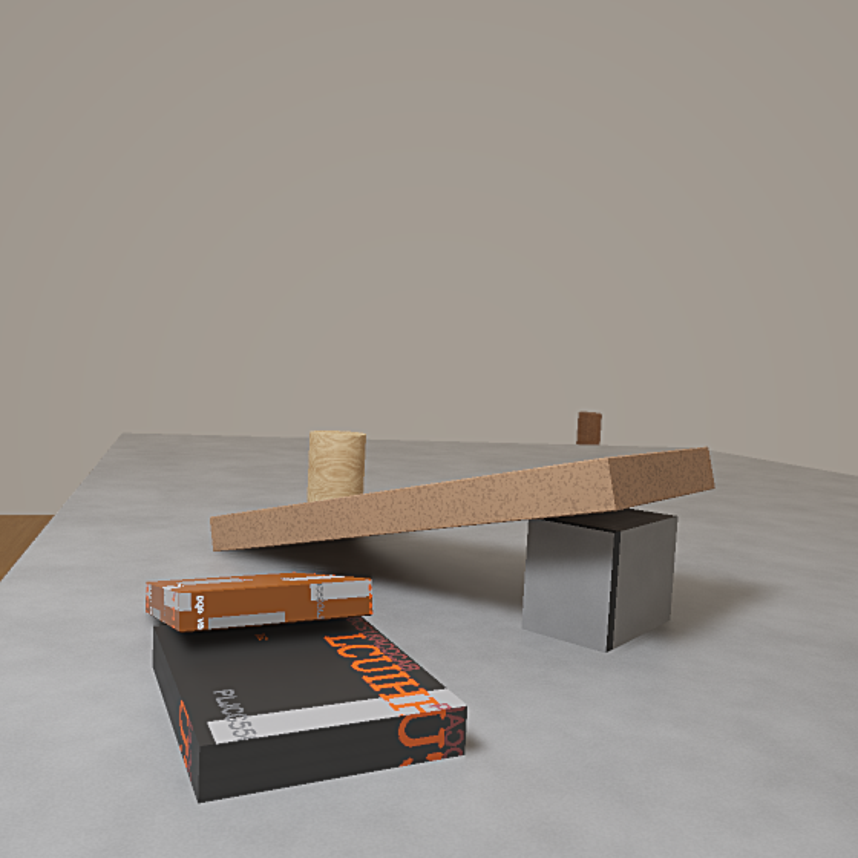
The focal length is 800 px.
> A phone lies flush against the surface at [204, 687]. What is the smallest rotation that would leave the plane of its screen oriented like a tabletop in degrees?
~0 degrees
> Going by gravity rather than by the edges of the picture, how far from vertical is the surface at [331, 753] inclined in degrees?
~0 degrees
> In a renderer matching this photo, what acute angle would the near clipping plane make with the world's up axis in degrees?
~4 degrees
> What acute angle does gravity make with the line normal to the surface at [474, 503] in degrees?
~90 degrees
